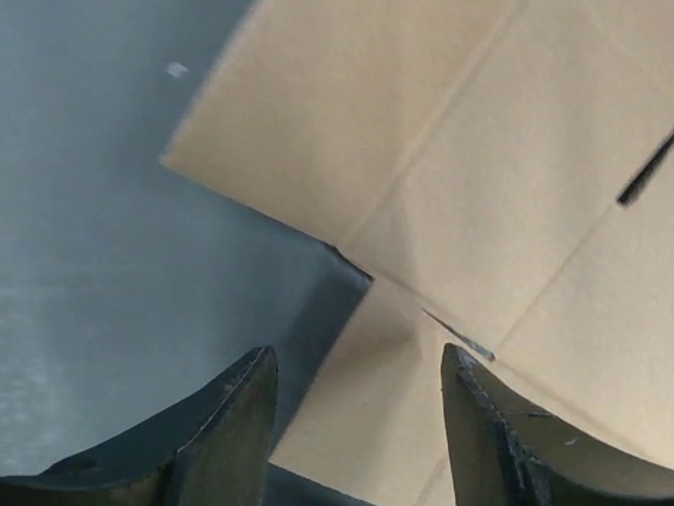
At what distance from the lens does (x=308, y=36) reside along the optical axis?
0.495 ft

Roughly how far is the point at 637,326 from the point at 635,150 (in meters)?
0.057

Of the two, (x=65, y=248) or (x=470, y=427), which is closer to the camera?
(x=470, y=427)

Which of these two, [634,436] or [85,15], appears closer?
[85,15]

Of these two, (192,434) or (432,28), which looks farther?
(432,28)

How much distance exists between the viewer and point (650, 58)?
0.570ft

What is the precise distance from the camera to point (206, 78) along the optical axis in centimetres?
15.6

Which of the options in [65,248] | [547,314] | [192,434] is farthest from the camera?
[547,314]

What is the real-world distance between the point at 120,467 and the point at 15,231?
0.098 meters

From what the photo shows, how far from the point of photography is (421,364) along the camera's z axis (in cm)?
16.9

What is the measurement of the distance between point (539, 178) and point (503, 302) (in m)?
0.039

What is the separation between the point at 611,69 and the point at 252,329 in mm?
133

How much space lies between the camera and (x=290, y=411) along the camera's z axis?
0.163 m

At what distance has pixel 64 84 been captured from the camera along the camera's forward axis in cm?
14.8

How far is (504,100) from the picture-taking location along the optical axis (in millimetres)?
166

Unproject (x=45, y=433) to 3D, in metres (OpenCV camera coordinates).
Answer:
(-0.078, 0.048, 0.149)

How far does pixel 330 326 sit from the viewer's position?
0.542 ft

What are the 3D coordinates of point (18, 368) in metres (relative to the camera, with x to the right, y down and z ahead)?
(-0.083, 0.030, 0.147)

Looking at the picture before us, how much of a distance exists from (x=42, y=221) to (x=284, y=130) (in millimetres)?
67

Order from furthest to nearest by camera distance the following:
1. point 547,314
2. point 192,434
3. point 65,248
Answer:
point 547,314 > point 65,248 > point 192,434

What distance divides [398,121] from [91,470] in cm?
12.1

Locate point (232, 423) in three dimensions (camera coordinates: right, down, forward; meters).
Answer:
(-0.019, 0.030, 0.099)

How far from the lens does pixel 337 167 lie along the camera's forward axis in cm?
15.9
